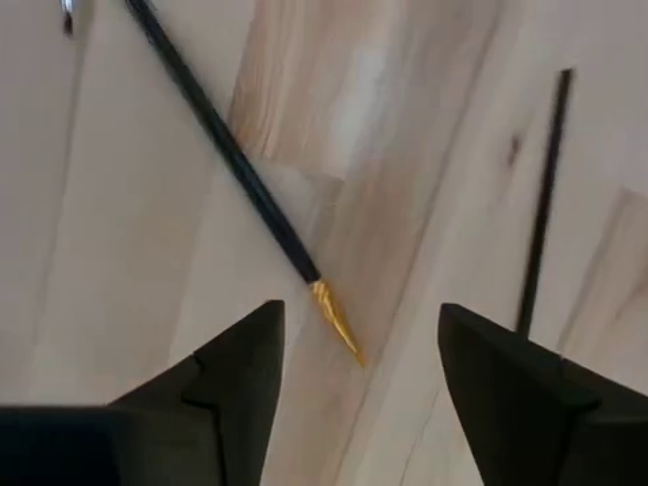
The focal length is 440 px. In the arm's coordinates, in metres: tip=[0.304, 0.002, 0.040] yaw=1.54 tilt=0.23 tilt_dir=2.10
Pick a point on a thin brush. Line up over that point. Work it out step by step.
Thin brush: pixel (243, 172)
Going straight down, the gripper lands at: (324, 264)
Error right in the image ≈ -0.028 m
Error up in the image ≈ 0.033 m
Image right, in the arm's axes = (cos(yaw), sin(yaw)) = (cos(1.54), sin(1.54)) = (0.031, 1.000)
Image up, in the arm's axes = (-sin(yaw), cos(yaw)) = (-1.000, 0.031)
Move = error right × image right + error up × image up = -0.028 × (0.031, 1.000) + 0.033 × (-1.000, 0.031) = (-0.034, -0.027) m
Target = tip + move = (0.304, 0.002) + (-0.034, -0.027) = (0.270, -0.025) m
Length of the move = √((-0.034)² + (-0.027)²) = 0.043 m
Already lined up (within 0.02 m)? 0.043 ≥ 0.02, so no
